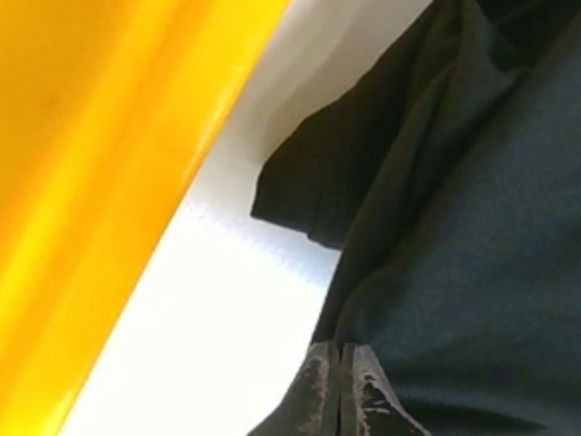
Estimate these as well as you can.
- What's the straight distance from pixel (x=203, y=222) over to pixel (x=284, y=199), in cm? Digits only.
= 2.3
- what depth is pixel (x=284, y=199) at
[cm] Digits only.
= 19.7
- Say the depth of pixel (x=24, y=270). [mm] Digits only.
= 176
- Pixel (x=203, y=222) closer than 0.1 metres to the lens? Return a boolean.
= False
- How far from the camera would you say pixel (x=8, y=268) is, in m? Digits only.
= 0.182
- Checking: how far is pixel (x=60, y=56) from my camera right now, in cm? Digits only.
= 17.7
